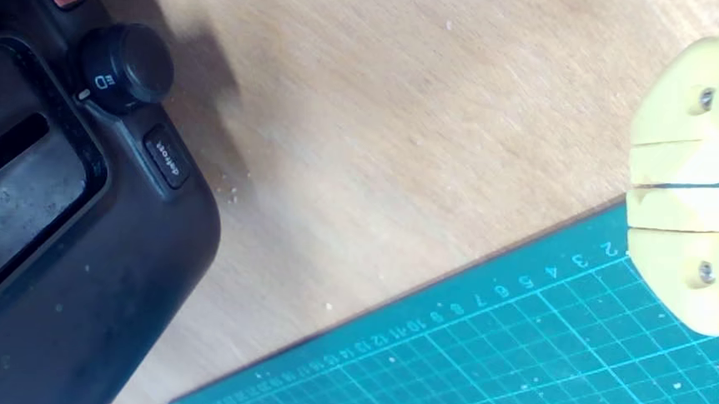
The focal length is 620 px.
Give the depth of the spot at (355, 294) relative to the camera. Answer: 364 mm
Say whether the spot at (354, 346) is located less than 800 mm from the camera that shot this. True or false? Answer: true
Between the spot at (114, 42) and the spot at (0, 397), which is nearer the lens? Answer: the spot at (0, 397)
